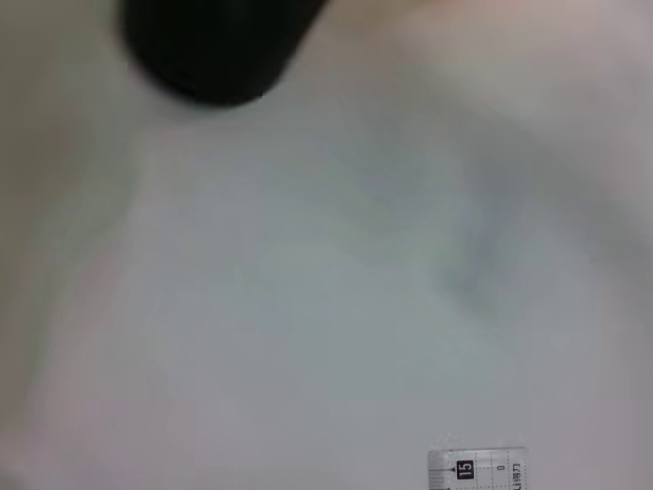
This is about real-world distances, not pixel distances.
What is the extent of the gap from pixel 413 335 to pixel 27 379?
15.8 cm

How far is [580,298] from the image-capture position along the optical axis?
331 millimetres

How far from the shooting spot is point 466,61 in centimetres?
33.8

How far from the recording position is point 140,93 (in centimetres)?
27.1

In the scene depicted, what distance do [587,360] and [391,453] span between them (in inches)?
4.66

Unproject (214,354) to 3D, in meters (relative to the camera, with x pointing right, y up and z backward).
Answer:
(-0.045, -0.044, -0.257)

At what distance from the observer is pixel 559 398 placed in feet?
1.03

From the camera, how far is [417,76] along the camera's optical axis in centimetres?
32.5

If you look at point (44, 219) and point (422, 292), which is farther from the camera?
point (422, 292)

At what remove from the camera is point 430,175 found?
0.32 meters

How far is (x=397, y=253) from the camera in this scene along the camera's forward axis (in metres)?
0.30

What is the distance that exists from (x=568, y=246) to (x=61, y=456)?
255mm

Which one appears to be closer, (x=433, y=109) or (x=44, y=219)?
(x=44, y=219)

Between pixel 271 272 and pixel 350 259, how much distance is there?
0.124ft

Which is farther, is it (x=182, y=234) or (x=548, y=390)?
(x=548, y=390)

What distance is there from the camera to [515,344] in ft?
1.02

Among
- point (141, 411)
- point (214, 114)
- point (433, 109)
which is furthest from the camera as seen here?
point (433, 109)

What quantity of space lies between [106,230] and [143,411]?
0.234 feet

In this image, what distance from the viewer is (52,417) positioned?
9.07 inches

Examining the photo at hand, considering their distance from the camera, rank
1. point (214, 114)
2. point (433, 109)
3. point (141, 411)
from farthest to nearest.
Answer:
point (433, 109) > point (214, 114) > point (141, 411)

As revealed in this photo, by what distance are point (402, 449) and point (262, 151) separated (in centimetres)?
14.4

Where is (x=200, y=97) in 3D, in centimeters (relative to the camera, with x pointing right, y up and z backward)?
(-5.4, 6.3, -27.5)

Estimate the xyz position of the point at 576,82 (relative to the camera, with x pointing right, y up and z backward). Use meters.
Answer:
(0.140, 0.091, -0.364)
